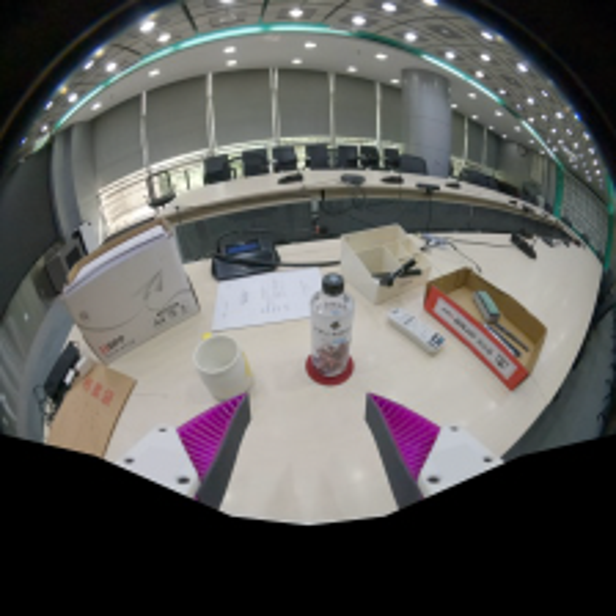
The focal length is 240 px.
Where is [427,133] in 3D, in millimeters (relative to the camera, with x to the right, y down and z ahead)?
(2185, -3206, 3118)

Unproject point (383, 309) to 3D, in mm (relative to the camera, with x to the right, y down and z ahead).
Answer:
(180, 6, 566)

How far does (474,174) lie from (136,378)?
15.615ft

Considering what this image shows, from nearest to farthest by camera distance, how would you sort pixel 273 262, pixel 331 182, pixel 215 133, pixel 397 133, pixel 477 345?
pixel 477 345 < pixel 273 262 < pixel 331 182 < pixel 215 133 < pixel 397 133

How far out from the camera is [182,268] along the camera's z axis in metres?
0.485

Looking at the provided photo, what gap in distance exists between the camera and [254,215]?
82.42 inches

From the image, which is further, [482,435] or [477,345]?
[477,345]

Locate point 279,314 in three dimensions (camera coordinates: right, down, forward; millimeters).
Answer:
(-71, 19, 558)

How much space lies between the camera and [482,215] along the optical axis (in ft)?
8.483

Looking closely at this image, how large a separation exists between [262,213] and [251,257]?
160.8cm

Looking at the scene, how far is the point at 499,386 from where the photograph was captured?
0.364m

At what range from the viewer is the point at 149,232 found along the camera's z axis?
42.8 centimetres

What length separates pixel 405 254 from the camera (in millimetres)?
628

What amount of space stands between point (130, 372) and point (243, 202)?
1537 millimetres

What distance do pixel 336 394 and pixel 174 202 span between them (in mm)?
2157

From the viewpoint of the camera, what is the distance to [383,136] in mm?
4848

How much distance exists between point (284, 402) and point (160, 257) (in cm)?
38.4

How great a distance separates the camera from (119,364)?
1.406 ft

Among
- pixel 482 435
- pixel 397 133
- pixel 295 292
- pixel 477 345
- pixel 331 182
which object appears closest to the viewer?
pixel 482 435

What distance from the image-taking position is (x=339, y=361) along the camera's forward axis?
1.304ft

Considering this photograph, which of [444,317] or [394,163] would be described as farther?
[394,163]

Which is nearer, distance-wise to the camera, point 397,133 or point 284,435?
point 284,435

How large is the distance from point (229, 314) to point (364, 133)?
6.152 metres
